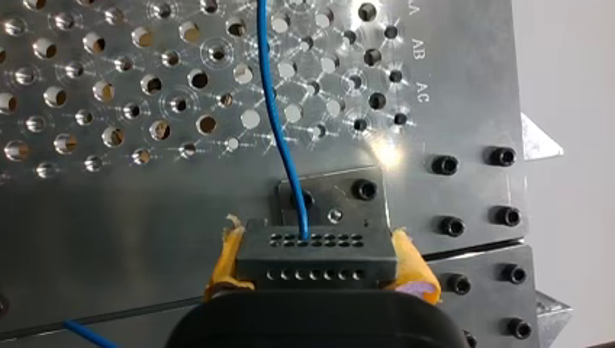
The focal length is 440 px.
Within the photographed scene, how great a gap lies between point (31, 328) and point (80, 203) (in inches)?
2.38

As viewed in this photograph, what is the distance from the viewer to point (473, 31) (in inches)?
8.26

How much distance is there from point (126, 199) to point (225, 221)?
0.145ft

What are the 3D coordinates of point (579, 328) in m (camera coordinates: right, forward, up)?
(0.168, 0.273, -0.089)

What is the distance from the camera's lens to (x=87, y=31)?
18.6 cm

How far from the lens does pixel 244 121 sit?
19.9 centimetres

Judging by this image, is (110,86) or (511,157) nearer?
(110,86)

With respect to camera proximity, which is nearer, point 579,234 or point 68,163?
point 68,163

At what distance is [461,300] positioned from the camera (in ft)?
0.730

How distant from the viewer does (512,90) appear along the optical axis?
0.216m

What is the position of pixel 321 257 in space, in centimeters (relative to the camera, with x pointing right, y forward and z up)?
(0.3, 10.8, -1.8)

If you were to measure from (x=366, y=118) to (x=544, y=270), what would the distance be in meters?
0.149

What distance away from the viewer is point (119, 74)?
189 mm

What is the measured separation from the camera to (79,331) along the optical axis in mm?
197

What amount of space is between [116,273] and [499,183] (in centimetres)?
18.8

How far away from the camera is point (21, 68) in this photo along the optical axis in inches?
7.22

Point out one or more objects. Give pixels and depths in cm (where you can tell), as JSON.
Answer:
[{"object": "blue cable", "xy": [271, 108]}, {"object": "black connector", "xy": [312, 264], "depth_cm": 10.7}, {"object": "perforated table", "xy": [108, 202], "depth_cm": 19.4}, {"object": "small bolted plate", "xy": [363, 192], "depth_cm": 20.4}]

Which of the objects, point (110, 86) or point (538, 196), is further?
point (538, 196)
